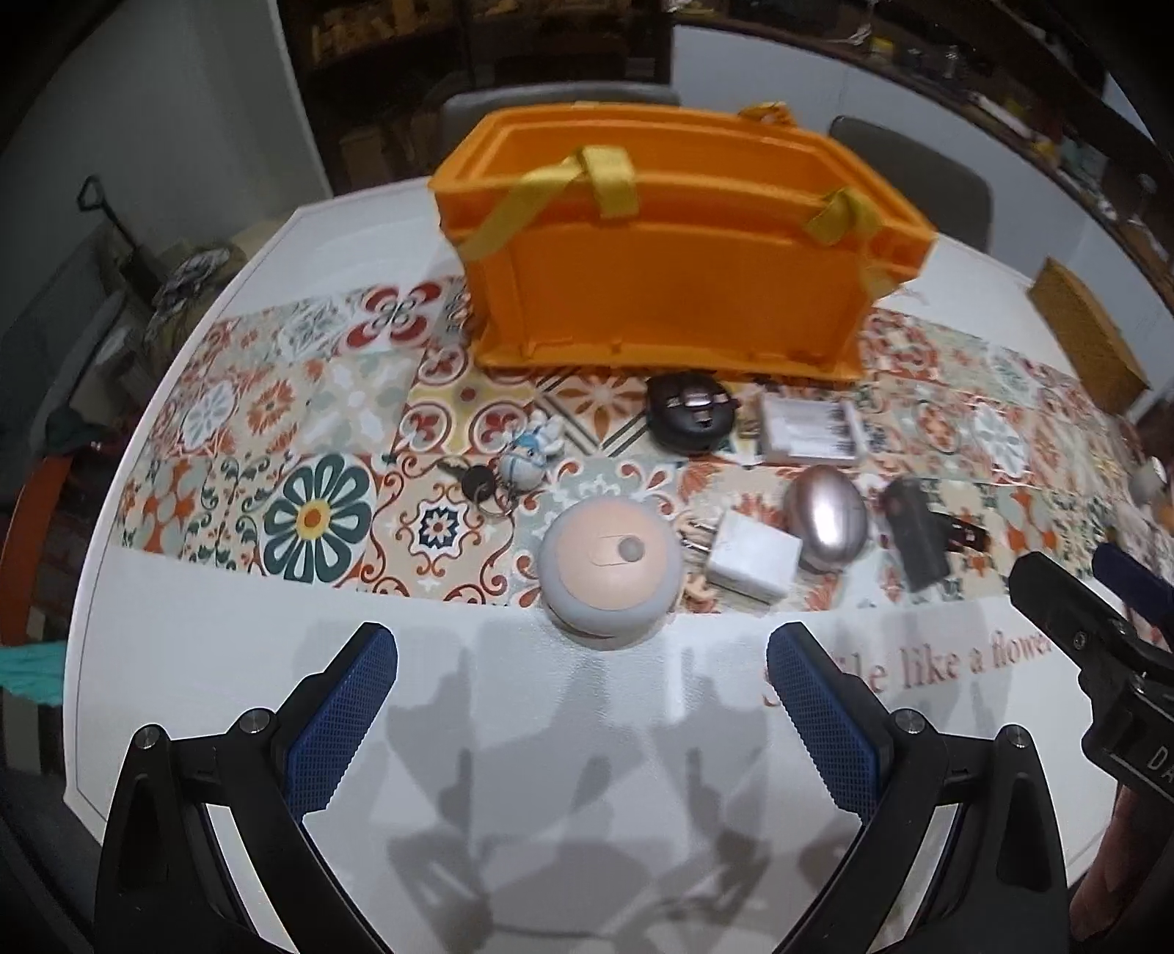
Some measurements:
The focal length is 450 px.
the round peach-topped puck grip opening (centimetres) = 7
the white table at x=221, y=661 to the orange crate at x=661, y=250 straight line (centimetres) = 37
